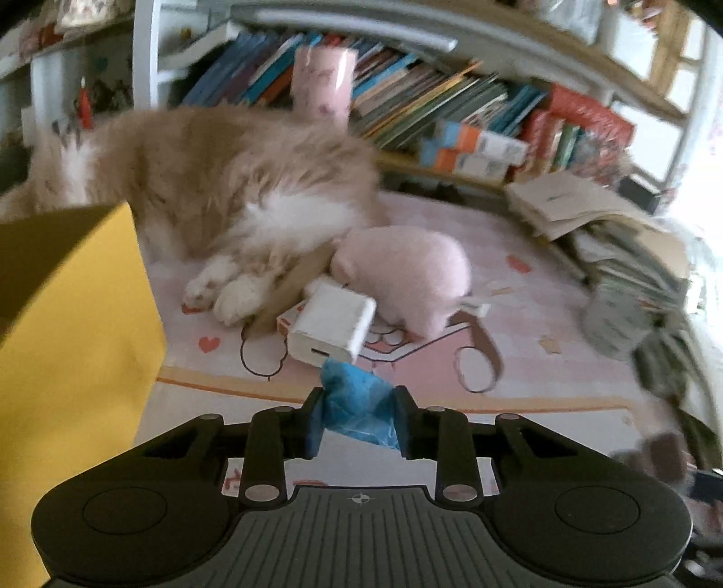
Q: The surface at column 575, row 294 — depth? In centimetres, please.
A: I'd say 37.0 centimetres.
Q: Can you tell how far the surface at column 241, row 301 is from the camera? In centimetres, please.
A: About 24.2 centimetres.
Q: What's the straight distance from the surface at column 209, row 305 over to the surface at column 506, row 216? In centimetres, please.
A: 46.5 centimetres or so.
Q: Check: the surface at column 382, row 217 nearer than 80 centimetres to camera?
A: Yes.
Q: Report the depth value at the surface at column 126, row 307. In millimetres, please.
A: That's 158 millimetres.
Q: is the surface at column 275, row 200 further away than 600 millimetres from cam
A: No.
